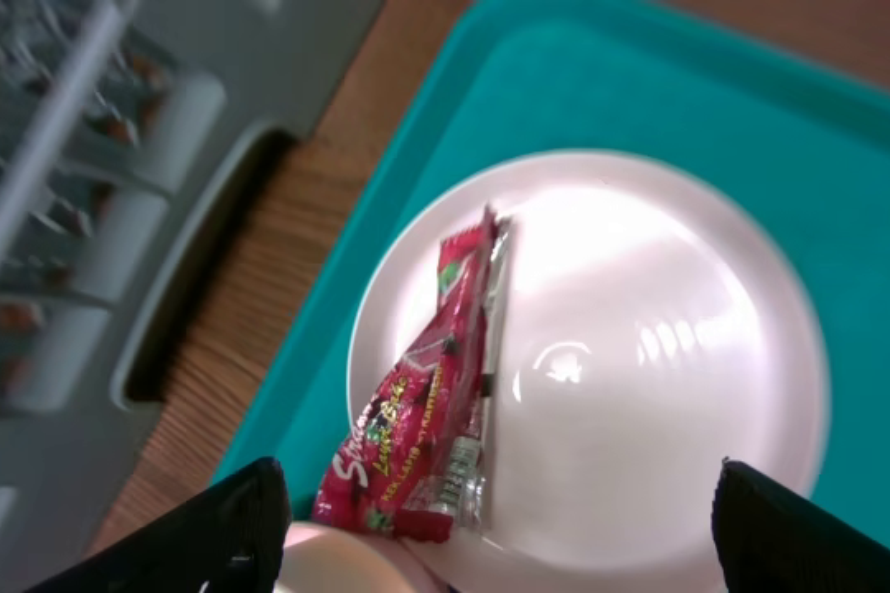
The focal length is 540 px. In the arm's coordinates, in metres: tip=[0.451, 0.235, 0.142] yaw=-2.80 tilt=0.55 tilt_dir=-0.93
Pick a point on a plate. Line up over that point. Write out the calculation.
Plate: pixel (665, 373)
Spot straight below the gripper: (554, 406)
Error right in the picture ≈ 0.045 m
Error up in the picture ≈ 0.015 m
Picture right, in the arm's axes = (cos(yaw), sin(yaw)) = (cos(-2.80), sin(-2.80)) = (-0.942, -0.335)
Picture up, in the arm's axes = (-sin(yaw), cos(yaw)) = (0.335, -0.942)
Move = error right × picture right + error up × picture up = 0.045 × (-0.942, -0.335) + 0.015 × (0.335, -0.942) = (-0.037, -0.029) m
Goal = tip + move = (0.451, 0.235) + (-0.037, -0.029) = (0.414, 0.206) m
Distance to move = √((-0.037)² + (-0.029)²) = 0.047 m
Already lined up (within 0.02 m)? 0.047 ≥ 0.02, so no
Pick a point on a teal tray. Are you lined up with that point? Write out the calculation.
Teal tray: pixel (885, 190)
Spot straight below the gripper: (554, 406)
Error right in the picture ≈ 0.133 m
Error up in the picture ≈ 0.088 m
Picture right, in the arm's axes = (cos(yaw), sin(yaw)) = (cos(-2.80), sin(-2.80)) = (-0.942, -0.335)
Picture up, in the arm's axes = (-sin(yaw), cos(yaw)) = (0.335, -0.942)
Move = error right × picture right + error up × picture up = 0.133 × (-0.942, -0.335) + 0.088 × (0.335, -0.942) = (-0.096, -0.127) m
Goal = tip + move = (0.451, 0.235) + (-0.096, -0.127) = (0.355, 0.108) m
Distance to move = √((-0.096)² + (-0.127)²) = 0.159 m
Lined up (within 0.02 m)? 0.159 ≥ 0.02, so no
